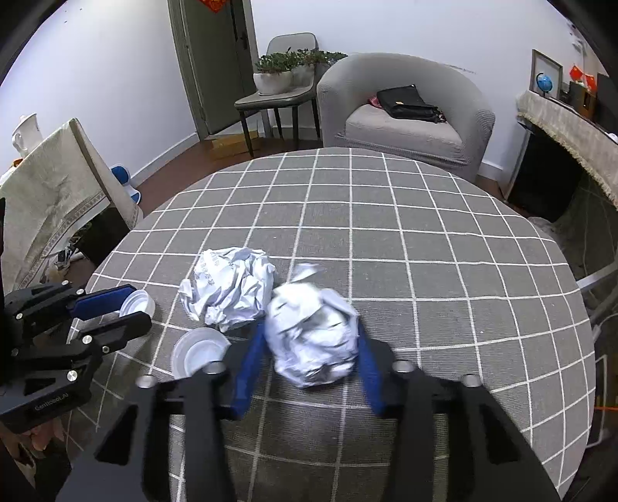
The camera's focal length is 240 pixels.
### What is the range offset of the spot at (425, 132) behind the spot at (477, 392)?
68.3cm more distance.

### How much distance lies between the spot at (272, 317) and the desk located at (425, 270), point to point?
I get 10.9cm.

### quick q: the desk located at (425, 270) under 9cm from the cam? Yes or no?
No.

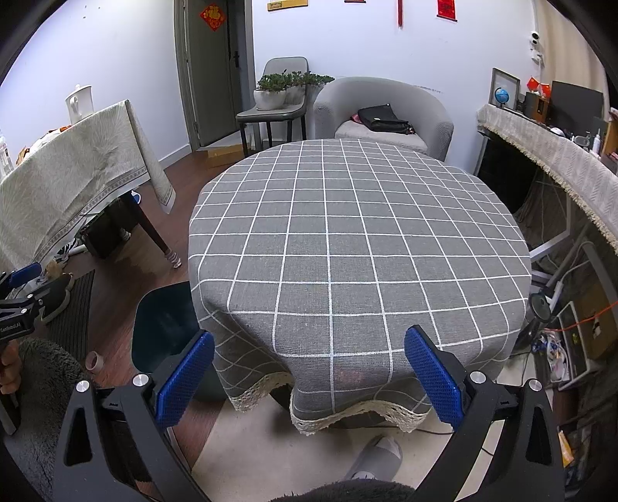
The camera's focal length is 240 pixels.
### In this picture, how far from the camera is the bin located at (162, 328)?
I'd estimate 53.6cm.

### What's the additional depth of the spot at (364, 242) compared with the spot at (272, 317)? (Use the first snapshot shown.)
The spot at (364, 242) is farther by 6.3cm.

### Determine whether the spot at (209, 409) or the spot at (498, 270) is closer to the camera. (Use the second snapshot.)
That's the spot at (498, 270).

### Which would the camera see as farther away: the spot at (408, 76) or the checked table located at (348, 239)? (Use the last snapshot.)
My answer is the spot at (408, 76).

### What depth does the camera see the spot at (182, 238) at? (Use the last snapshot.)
Estimated at 107.8cm.

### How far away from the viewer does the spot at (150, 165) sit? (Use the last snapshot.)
About 58.8cm from the camera.

